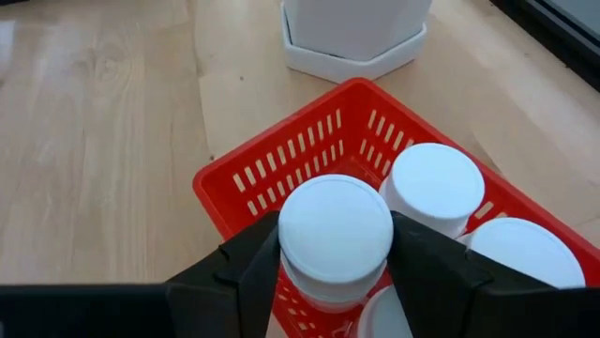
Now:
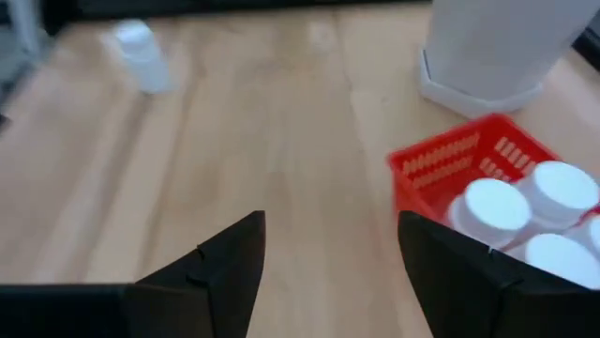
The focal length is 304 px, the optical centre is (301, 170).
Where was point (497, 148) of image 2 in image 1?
[369, 126]
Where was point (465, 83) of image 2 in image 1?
[329, 40]
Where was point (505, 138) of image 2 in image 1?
[375, 111]
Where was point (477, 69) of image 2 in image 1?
[336, 20]
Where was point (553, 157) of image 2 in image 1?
[430, 132]
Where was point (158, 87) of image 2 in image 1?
out of view
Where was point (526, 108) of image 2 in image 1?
[417, 59]
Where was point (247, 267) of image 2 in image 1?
on the gripper
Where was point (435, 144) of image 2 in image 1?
[274, 140]
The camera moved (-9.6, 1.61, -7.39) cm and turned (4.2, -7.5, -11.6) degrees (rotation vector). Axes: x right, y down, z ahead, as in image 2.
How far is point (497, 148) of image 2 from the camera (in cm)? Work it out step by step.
Same point in image 1: (369, 126)
Lens distortion: small
Without the rotation = (369, 126) rotated by (-4.2, 7.5, 11.6) degrees = (417, 166)
Disparity in x = 417 − 497 = -80 px
Pixels from centre = 417 − 301 = 116 px
Depth = (focal length × move right − pixels from centre × move ahead) ÷ disparity = (304 × (-9.6) − 116 × (-7.39)) ÷ (-80) = (-2918.4 − (-857.24)) ÷ (-80) = -2061.16 ÷ (-80) = 25.8 cm
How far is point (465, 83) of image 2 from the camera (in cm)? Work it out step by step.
Same point in image 1: (329, 40)
Lens distortion: small
Without the rotation = (329, 40) rotated by (-4.2, 7.5, 11.6) degrees = (392, 75)
Disparity in x = 392 − 465 = -73 px
Pixels from centre = 392 − 301 = 91 px
Depth = (focal length × move right − pixels from centre × move ahead) ÷ disparity = (304 × (-9.6) − 91 × (-7.39)) ÷ (-73) = (-2918.4 − (-672.49)) ÷ (-73) = -2245.91 ÷ (-73) = 30.8 cm
